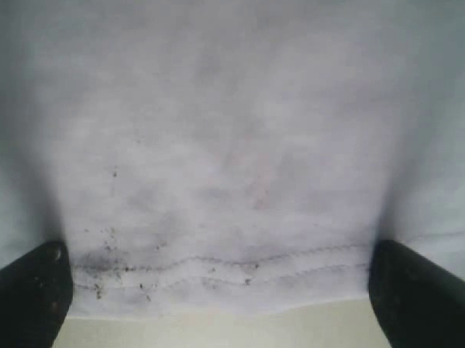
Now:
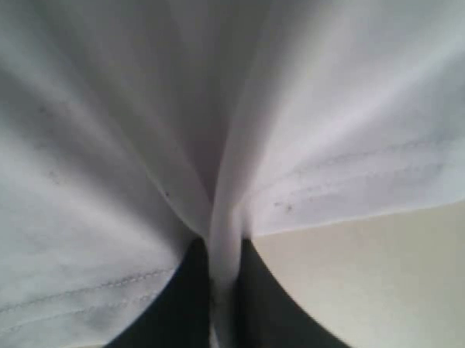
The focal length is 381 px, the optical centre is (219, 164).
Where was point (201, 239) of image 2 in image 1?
moved
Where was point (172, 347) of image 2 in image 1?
on the gripper
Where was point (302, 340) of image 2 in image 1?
on the gripper
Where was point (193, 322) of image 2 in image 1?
on the gripper
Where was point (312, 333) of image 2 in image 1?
on the gripper
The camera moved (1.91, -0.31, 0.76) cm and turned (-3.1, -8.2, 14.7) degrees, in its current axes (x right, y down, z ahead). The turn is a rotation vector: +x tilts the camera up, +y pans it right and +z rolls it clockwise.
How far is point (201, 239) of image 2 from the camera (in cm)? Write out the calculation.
Same point in image 1: it moved, so can't triangulate
Estimated depth ≈ 11.5 cm
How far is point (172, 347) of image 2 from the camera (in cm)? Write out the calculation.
Same point in image 1: it moves with the camera, so can't triangulate
Estimated depth ≈ 6.5 cm
